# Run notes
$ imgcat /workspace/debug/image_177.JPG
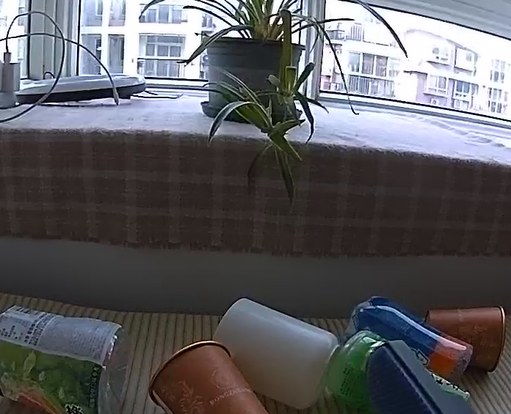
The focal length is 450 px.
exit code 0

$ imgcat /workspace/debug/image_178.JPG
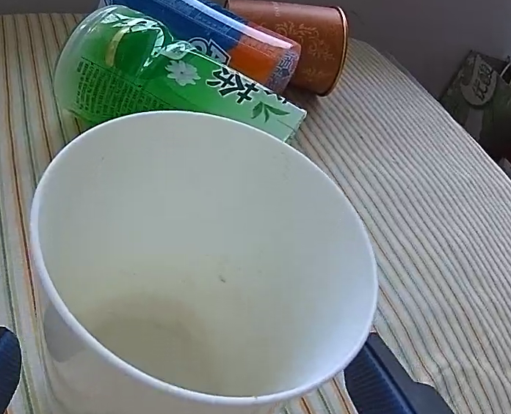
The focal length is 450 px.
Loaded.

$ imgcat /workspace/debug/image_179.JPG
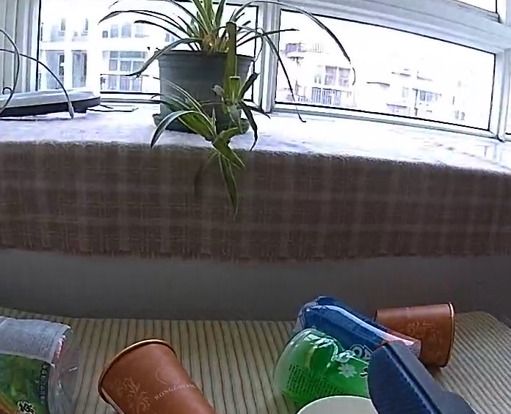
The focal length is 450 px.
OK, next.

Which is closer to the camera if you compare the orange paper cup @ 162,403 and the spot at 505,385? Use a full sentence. Between the orange paper cup @ 162,403 and the spot at 505,385, the lens is nearest to the orange paper cup @ 162,403.
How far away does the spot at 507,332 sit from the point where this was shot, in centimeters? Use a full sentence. From where the picture was taken, the spot at 507,332 is about 53.7 centimeters away.
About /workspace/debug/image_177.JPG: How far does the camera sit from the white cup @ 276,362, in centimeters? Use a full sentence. The camera sees the white cup @ 276,362 at a depth of 35.2 centimeters.
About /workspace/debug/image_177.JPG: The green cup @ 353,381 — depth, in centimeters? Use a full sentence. The camera is separated from the green cup @ 353,381 by 34.8 centimeters.
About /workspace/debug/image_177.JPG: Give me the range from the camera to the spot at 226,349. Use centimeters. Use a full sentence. From where the picture was taken, the spot at 226,349 is about 34.3 centimeters away.
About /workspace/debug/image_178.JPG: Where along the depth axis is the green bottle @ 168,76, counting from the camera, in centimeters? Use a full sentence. The green bottle @ 168,76 appears at a camera distance of 19.4 centimeters.
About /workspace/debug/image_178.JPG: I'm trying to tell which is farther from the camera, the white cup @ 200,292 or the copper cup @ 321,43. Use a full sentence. Checking the white cup @ 200,292 against the copper cup @ 321,43, the farther from the camera turns out to be the copper cup.
